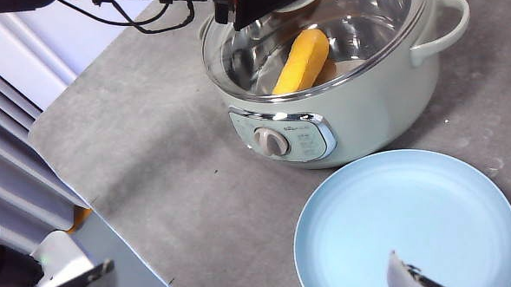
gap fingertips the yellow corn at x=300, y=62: 14.9 in
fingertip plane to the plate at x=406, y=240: 9.0 in
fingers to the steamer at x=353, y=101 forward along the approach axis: 10.1 in
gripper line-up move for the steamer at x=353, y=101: right by 3.6 in, then up by 0.9 in
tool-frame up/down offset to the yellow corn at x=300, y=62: up by 2.0 in
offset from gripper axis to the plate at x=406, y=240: right by 5.8 in, then down by 4.3 in
